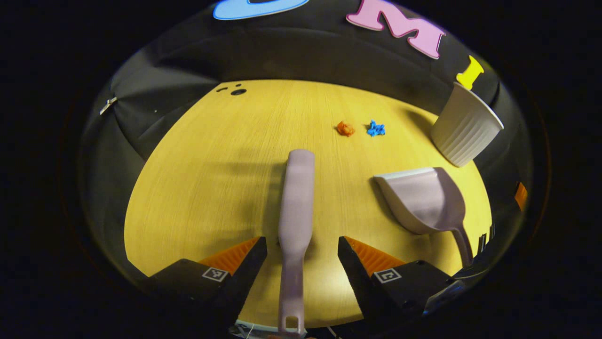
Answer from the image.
Prompt: How far away does the matching dustpan at (x=425, y=200) sit from the point where this was shot?
Response: About 212 mm

Prompt: Need the farther of the surface at (x=416, y=151) and the yellow wooden desktop at (x=211, y=169) from the camera.
Response: The surface at (x=416, y=151)

Prompt: Say how far the orange scrap at (x=345, y=128) is from the matching dustpan at (x=425, y=200).
Response: About 235 mm

Prompt: is the surface at (x=278, y=245) nearer to camera compared to the surface at (x=427, y=157)
Return a boolean.
Response: True

Prompt: Depth order question: does the orange scrap at (x=345, y=128) come after the surface at (x=374, y=118) going away from the camera? Return a boolean.
Response: False

Prompt: How much farther away does the surface at (x=259, y=119) sit than the surface at (x=232, y=249)?
Response: About 208 mm

Prompt: what depth is the surface at (x=283, y=163) at
Response: About 245 mm

